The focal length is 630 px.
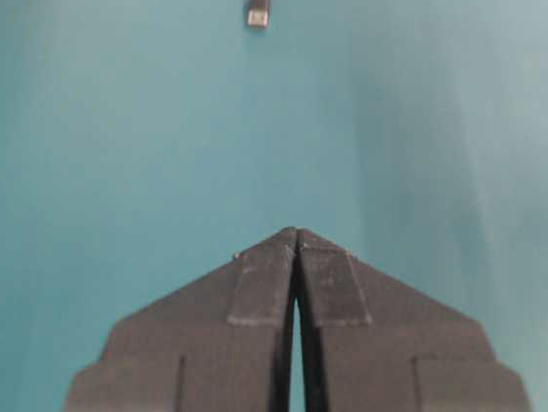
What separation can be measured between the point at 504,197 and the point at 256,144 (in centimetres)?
14.3

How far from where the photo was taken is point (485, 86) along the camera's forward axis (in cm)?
38.4

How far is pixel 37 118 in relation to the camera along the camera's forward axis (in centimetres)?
36.6

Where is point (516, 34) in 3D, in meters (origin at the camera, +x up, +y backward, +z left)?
(0.111, -0.403, -0.157)

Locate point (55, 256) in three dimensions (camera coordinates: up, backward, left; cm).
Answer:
(-2.6, -33.0, 11.5)

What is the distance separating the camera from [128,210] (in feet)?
1.12

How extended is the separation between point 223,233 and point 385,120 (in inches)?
4.68

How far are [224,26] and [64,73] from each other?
10.4cm

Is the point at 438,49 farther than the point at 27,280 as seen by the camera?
Yes

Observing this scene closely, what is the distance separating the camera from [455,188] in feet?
1.15

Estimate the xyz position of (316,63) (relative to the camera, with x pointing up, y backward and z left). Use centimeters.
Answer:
(8.9, -38.9, -2.7)

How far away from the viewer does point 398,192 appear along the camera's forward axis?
35.0cm

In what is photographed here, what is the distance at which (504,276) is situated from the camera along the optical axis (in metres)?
0.33

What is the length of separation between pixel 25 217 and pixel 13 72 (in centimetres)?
10.0

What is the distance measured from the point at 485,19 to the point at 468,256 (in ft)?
0.56

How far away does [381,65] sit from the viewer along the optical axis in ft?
1.28

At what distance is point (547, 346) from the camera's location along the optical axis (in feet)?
1.02

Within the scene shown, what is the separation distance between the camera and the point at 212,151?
35.9 cm

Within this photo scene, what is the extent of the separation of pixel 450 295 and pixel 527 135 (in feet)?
0.38
